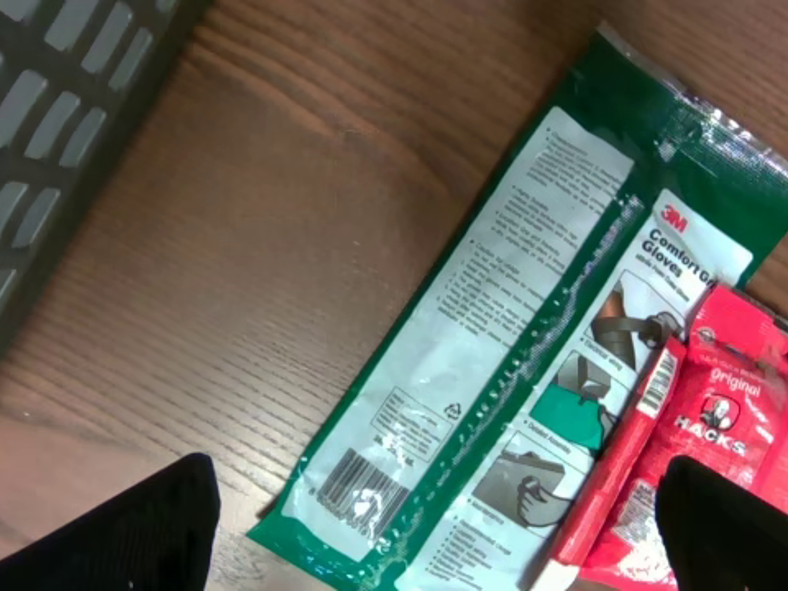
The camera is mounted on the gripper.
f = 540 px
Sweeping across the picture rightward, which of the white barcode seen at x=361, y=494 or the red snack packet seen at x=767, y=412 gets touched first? the white barcode
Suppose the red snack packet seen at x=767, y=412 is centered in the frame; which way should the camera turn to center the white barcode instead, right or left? left
